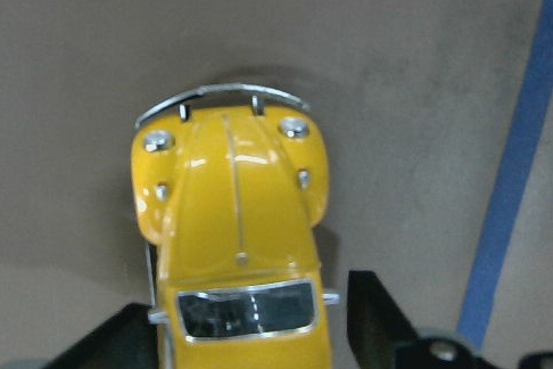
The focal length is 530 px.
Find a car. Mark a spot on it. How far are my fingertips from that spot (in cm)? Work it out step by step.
Where the fingertips would meet: pixel (244, 304), depth ≈ 16.0 cm
Car: pixel (231, 173), depth ≈ 11.6 cm
Ahead = object depth − fingertip depth = 11.6 − 16.0 = -4.4 cm
Right of the fingertips ≈ -0.6 cm
Down from the fingertips ≈ -4.5 cm
Straight-line distance = √(ahead² + right² + down²) = √((-4.4)² + (-0.6)² + (-4.5)²) = 6.3 cm
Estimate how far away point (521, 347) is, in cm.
17.2
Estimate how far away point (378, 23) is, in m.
0.140
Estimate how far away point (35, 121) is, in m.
0.138
